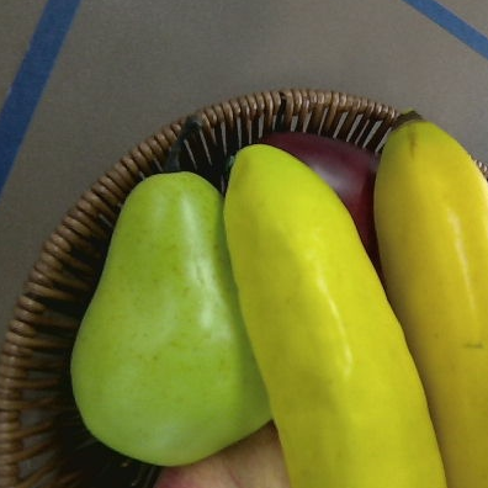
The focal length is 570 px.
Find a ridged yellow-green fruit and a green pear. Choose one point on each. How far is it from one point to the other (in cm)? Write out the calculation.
Ridged yellow-green fruit: pixel (340, 377), depth ≈ 14.3 cm
Green pear: pixel (165, 377), depth ≈ 16.0 cm
Offset across the image ≈ 4.8 cm
Depth offset = 16.0 − 14.3 = 1.7 cm
Distance = √(offset across the image² + depth offset²) = √(4.8² + 1.7²) = 5.1 cm
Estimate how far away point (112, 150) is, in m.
0.219
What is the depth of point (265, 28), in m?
0.246
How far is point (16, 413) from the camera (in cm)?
17.4
